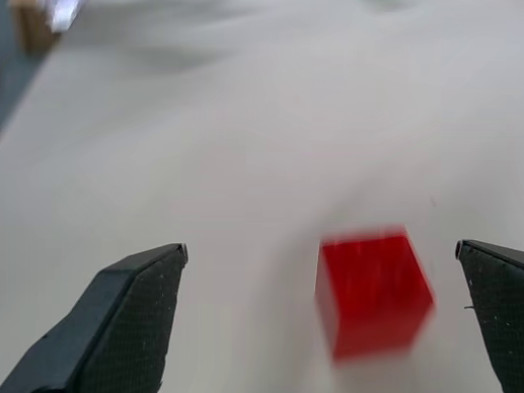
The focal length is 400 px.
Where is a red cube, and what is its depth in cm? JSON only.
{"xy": [373, 289], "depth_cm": 13.1}
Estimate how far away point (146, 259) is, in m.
0.084
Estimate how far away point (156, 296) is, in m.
0.083
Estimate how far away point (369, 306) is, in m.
0.126
